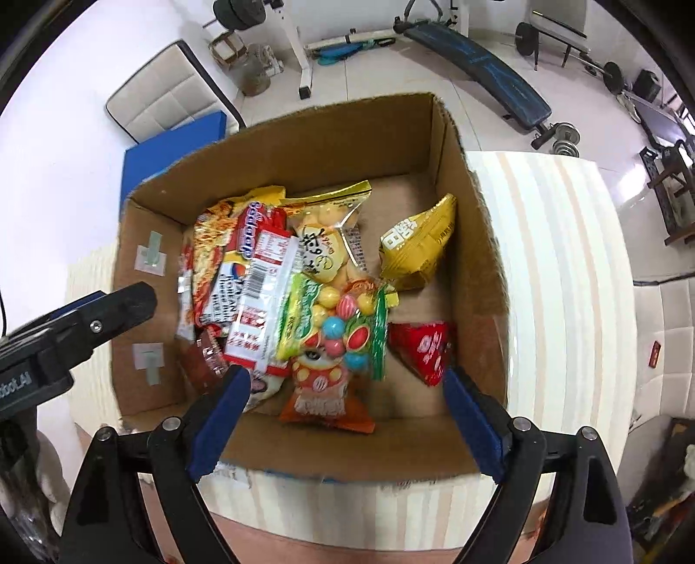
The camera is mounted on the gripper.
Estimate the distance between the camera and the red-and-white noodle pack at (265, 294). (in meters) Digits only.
0.231
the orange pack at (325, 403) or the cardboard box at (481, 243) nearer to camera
cardboard box
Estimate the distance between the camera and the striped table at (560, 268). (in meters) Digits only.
0.210
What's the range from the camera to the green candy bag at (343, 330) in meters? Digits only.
0.199
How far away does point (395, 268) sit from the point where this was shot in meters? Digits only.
0.193
